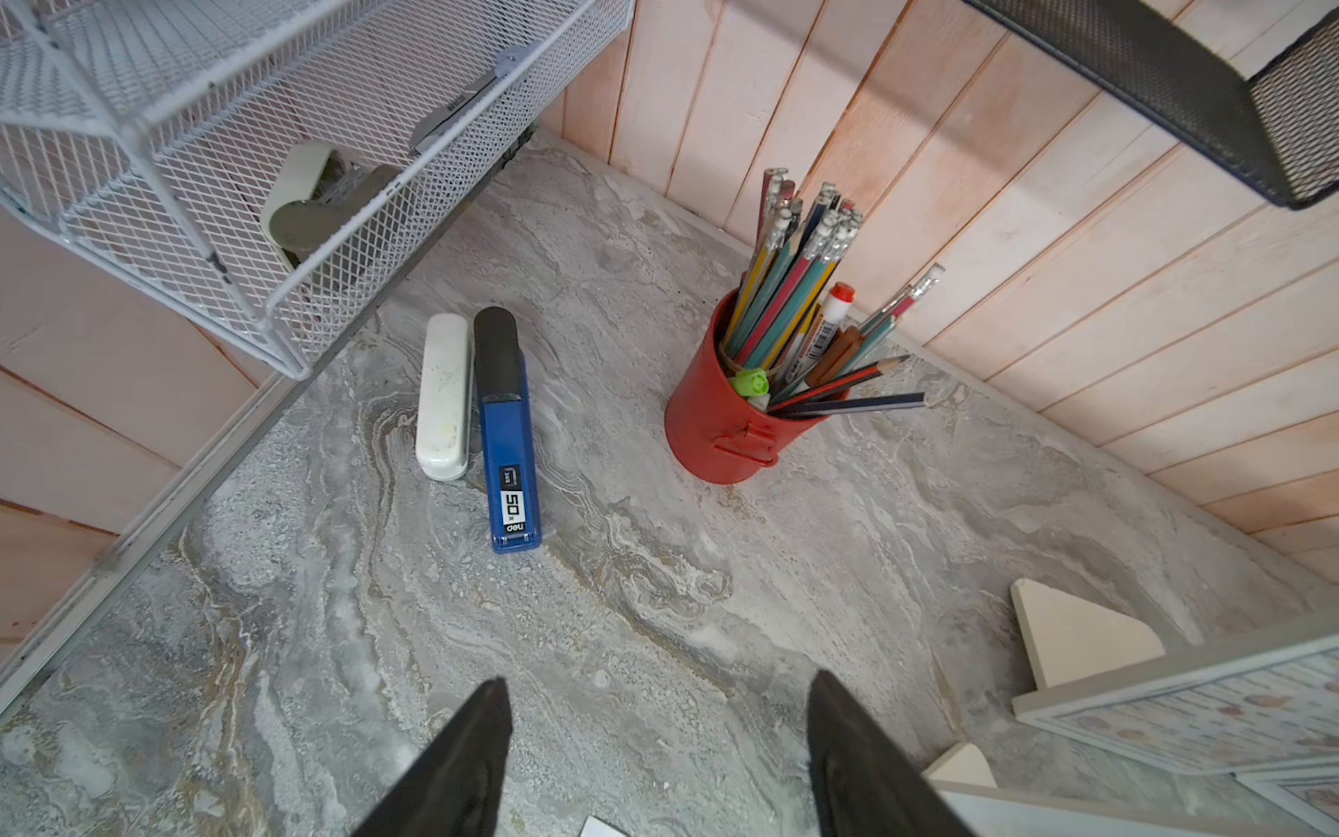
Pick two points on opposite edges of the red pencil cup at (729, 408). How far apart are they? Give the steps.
Actual size ≈ 8.4 cm
Edges: (694, 356), (769, 467)
Apparent size = √((769 - 694)² + (467 - 356)²) = 134 px
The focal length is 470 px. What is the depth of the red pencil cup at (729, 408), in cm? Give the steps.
Depth = focal length × actual size / apparent size = 470 × 8.4 / 134 = 29.5 cm
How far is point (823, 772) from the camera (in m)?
0.084
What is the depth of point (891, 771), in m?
0.067
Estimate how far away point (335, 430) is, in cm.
31.8
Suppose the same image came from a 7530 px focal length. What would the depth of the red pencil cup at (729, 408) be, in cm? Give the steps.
Depth = focal length × actual size / apparent size = 7530 × 8.4 / 134 = 472.0 cm
